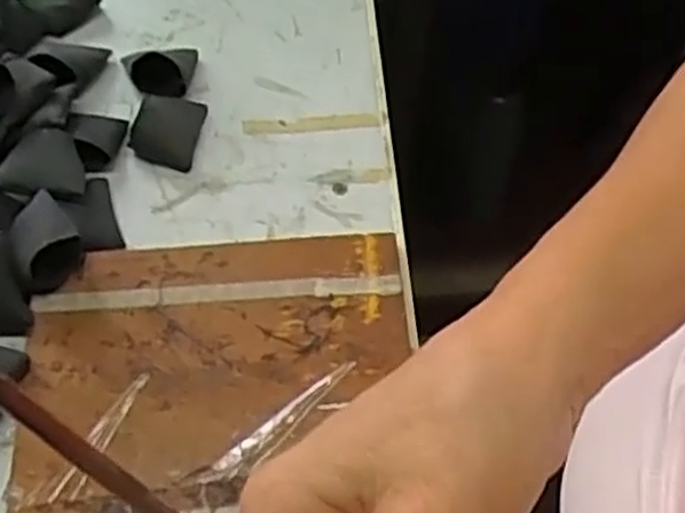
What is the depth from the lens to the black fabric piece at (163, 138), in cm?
45.5
